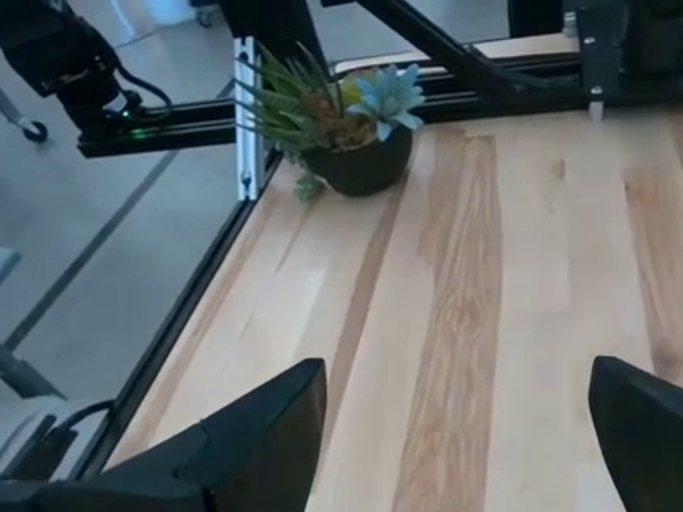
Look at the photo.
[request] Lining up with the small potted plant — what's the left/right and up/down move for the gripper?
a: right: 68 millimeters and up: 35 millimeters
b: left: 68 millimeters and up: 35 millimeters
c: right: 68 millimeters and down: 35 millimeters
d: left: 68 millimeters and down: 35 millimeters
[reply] b: left: 68 millimeters and up: 35 millimeters
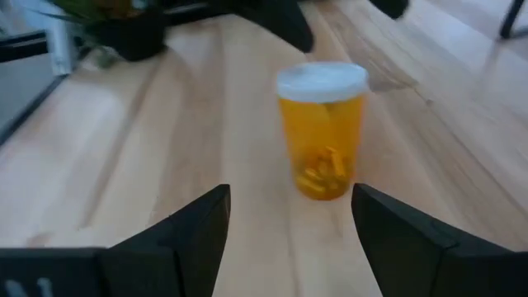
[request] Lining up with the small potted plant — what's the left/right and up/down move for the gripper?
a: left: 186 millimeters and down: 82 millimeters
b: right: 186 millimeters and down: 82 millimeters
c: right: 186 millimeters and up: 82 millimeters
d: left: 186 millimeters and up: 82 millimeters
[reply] d: left: 186 millimeters and up: 82 millimeters
